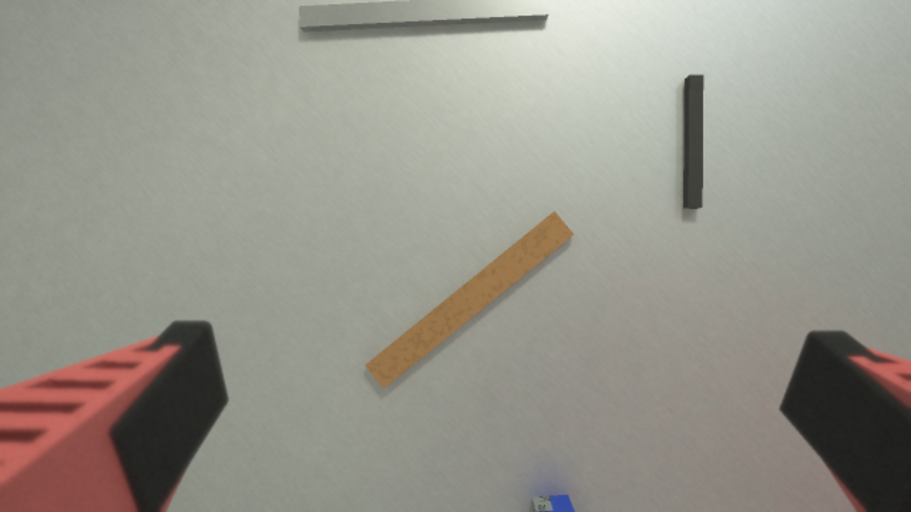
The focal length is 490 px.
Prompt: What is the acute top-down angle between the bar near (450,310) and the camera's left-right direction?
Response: 39°

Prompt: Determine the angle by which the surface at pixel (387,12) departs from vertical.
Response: 90°

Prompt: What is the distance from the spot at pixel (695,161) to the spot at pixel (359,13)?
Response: 22.1 cm

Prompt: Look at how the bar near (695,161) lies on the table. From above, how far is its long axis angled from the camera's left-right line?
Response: 89°

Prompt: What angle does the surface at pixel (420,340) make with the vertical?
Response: 90°

